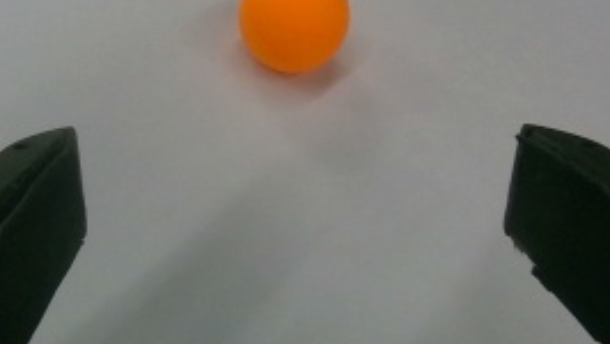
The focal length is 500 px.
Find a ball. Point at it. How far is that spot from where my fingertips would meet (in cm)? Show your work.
Where the fingertips would meet: pixel (288, 152), depth ≈ 11.4 cm
Ball: pixel (294, 17), depth ≈ 16.6 cm
Forward = object depth - fingertip depth = 16.6 - 11.4 = 5.2 cm
Right of the fingertips ≈ 0.7 cm
Down from the fingertips ≈ -4.2 cm
Straight-line distance = √(forward² + right² + down²) = √(5.2² + 0.7² + (-4.2)²) = 6.7 cm
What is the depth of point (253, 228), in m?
0.151
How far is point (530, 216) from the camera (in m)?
0.075
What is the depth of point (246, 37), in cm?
17.8
